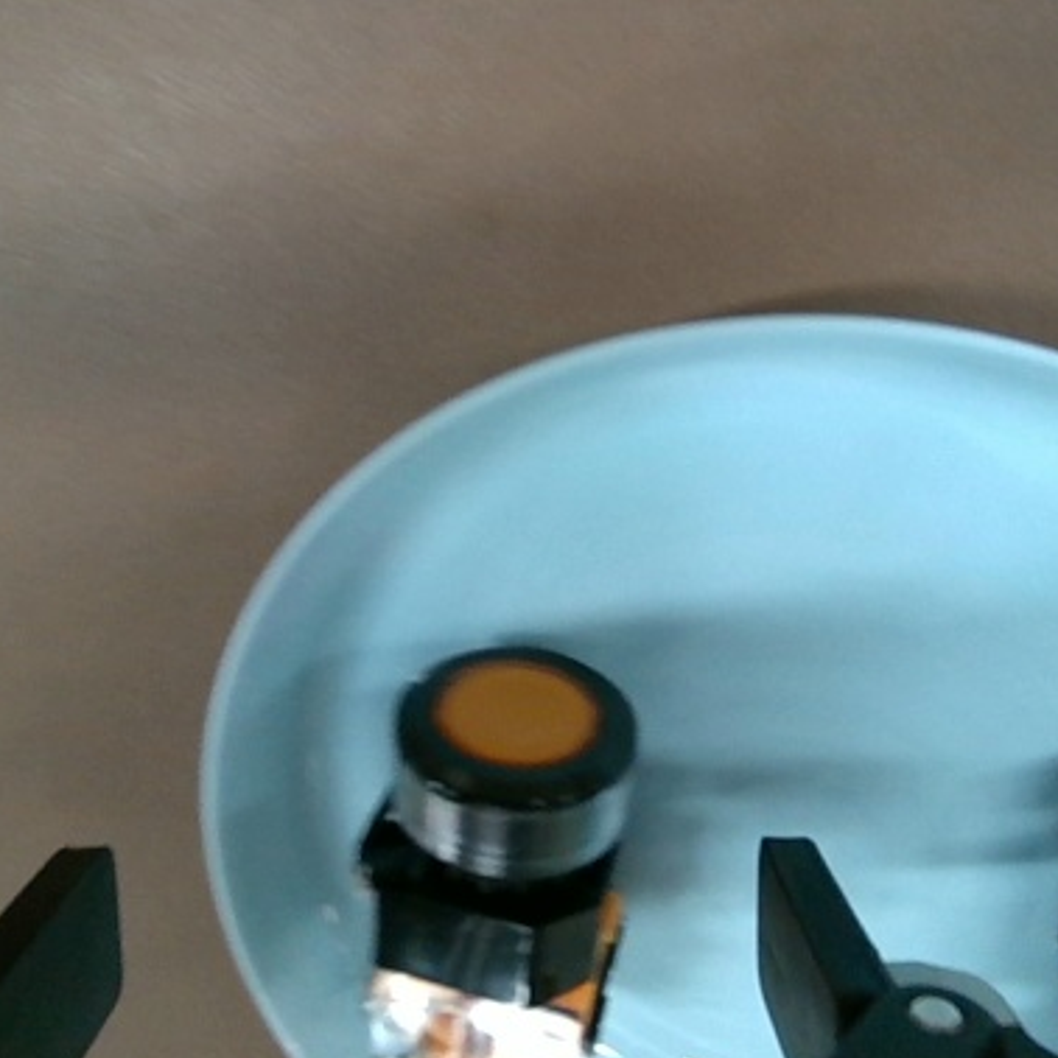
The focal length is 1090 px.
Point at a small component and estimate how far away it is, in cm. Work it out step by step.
Position in the image: (491, 843)
Endpoints: (361, 869), (612, 886)
Size in pixels = sqrt((612 - 361)^2 + (886 - 869)^2) = 252 px
Actual size: about 3.7 cm
Distance = focal length * actual size / size in pixels = 1090 * 3.7 / 252 = 16.0 cm
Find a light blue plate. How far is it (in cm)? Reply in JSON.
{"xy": [883, 563], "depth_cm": 15.0}
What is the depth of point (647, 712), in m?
0.17
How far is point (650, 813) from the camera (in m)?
0.17
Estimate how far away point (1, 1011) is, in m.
0.12
